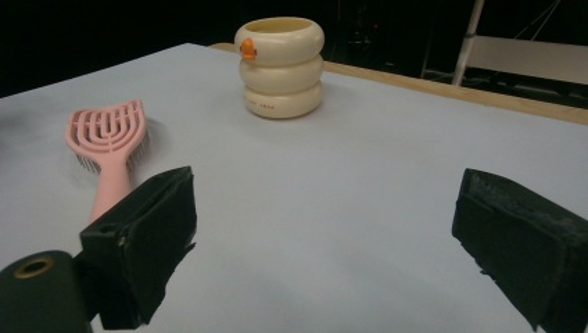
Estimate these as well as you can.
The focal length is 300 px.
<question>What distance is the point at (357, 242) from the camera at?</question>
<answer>~216 mm</answer>
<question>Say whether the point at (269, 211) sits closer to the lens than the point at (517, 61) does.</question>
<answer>yes</answer>
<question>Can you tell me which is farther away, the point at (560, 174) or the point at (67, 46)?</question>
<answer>the point at (67, 46)</answer>
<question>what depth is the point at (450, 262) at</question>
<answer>~198 mm</answer>
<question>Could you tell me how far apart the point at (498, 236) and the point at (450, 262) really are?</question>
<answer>~145 mm</answer>
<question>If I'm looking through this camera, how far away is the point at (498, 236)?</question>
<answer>~72 mm</answer>
